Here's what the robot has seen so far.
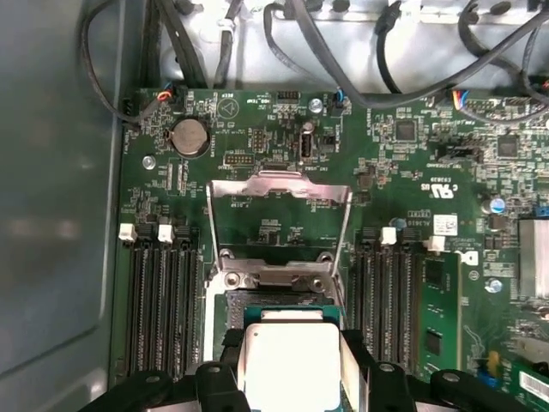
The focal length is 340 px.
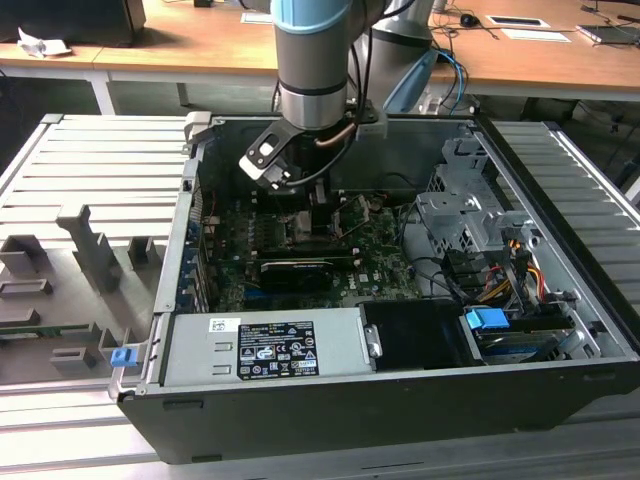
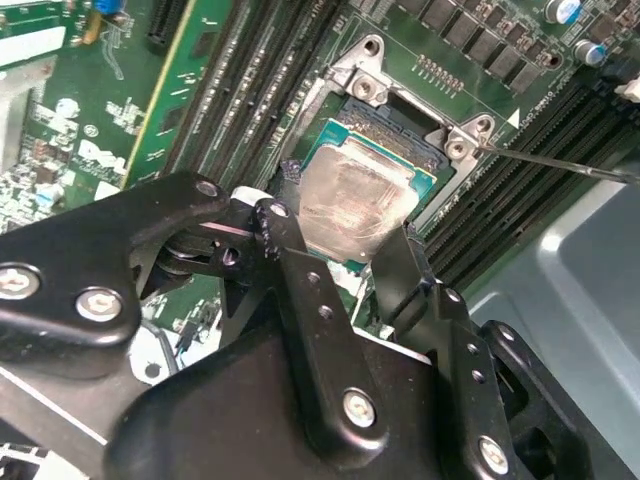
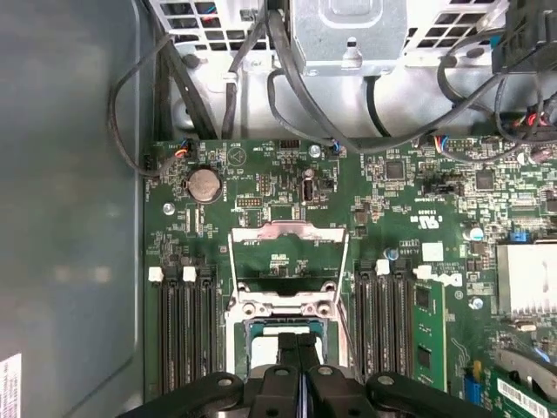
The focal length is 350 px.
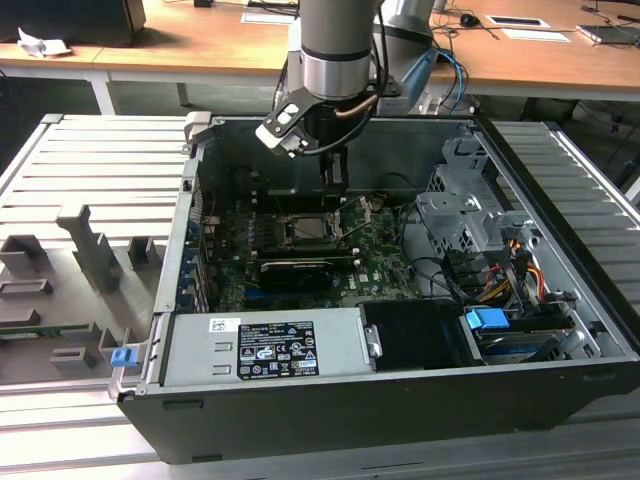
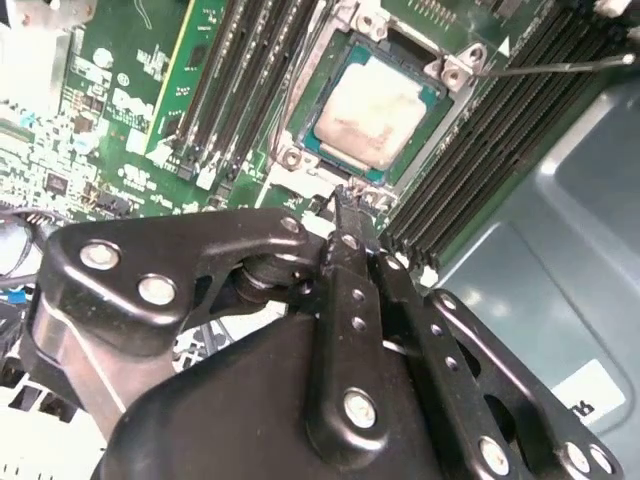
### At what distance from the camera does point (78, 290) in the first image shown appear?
161 mm

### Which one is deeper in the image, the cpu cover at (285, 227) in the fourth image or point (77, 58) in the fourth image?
the cpu cover at (285, 227) in the fourth image

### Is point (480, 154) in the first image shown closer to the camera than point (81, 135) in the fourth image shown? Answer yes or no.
no

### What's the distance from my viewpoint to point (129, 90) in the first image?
198 mm

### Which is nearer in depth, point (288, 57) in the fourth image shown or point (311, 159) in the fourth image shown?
point (288, 57) in the fourth image shown

